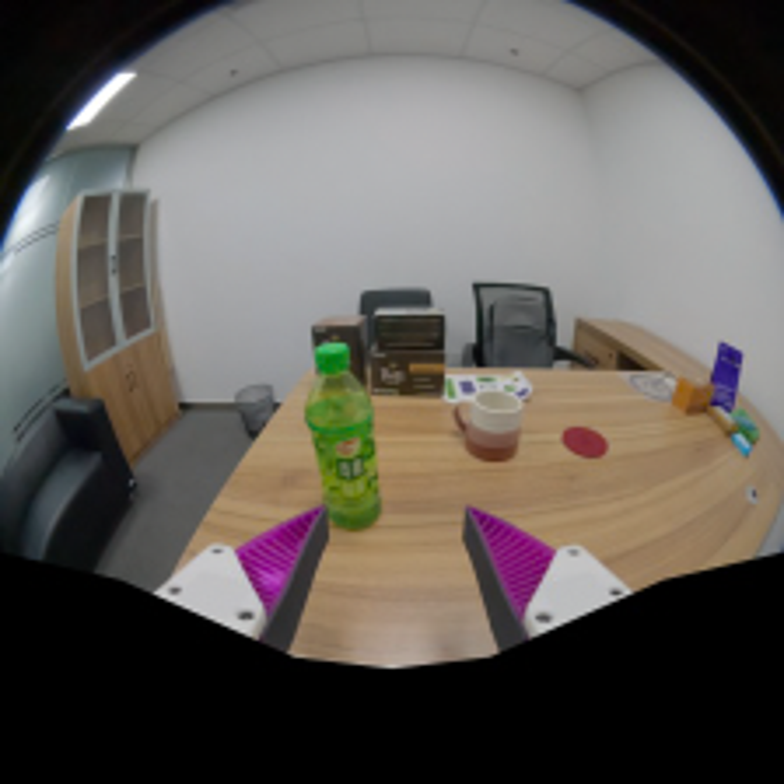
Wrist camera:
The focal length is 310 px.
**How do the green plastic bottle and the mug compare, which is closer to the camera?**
the green plastic bottle

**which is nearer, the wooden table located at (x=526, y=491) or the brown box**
the wooden table

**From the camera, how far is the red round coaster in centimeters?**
41.8 cm

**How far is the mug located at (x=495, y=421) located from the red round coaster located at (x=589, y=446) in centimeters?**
19.3 cm

